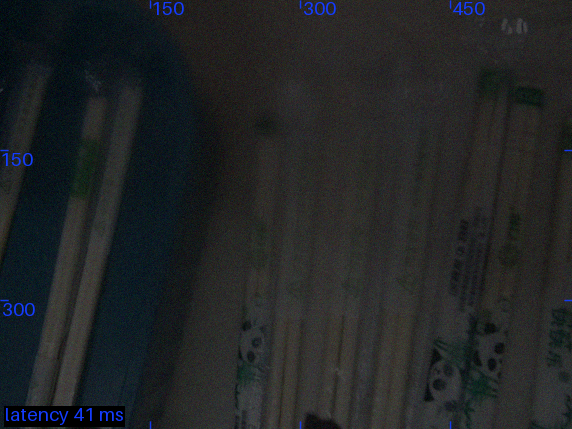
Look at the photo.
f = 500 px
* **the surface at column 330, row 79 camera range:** 22 centimeters.
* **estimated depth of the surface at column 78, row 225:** 24 centimeters.
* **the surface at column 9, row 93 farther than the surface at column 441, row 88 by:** 4 centimeters.
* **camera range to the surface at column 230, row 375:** 22 centimeters.
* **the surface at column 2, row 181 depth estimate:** 24 centimeters.
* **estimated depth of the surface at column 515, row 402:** 20 centimeters.
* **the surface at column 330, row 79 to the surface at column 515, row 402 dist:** 13 centimeters.
